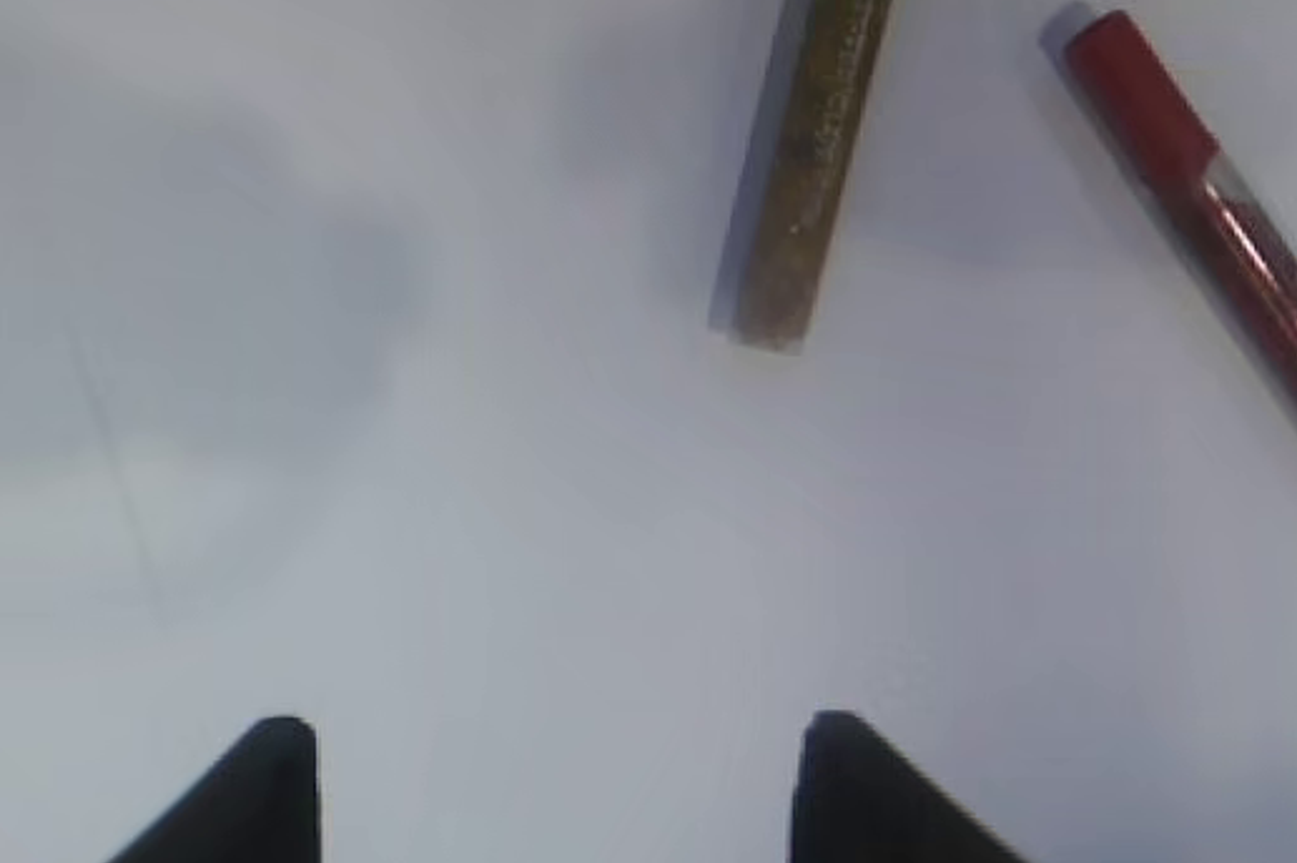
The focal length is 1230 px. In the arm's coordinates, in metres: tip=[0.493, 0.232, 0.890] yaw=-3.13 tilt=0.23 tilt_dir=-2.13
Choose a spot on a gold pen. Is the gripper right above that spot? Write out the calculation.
Gold pen: pixel (816, 129)
Going straight down, the gripper lands at: (471, 533)
Offset right in the picture ≈ 0.061 m
Offset up in the picture ≈ 0.075 m
Picture right, in the arm's axes = (cos(yaw), sin(yaw)) = (cos(-3.13), sin(-3.13)) = (-1.000, -0.012)
Picture up, in the arm's axes = (-sin(yaw), cos(yaw)) = (0.012, -1.000)
Move = offset right · picture right + offset up · picture up = 0.061 · (-1.000, -0.012) + 0.075 · (0.012, -1.000) = (-0.060, -0.076) m
Goal = tip + move = (0.493, 0.232) + (-0.060, -0.076) = (0.433, 0.156) m
Length of the move = √((-0.060)² + (-0.076)²) = 0.097 m
Lined up (within 0.02 m)? 0.097 ≥ 0.02, so no
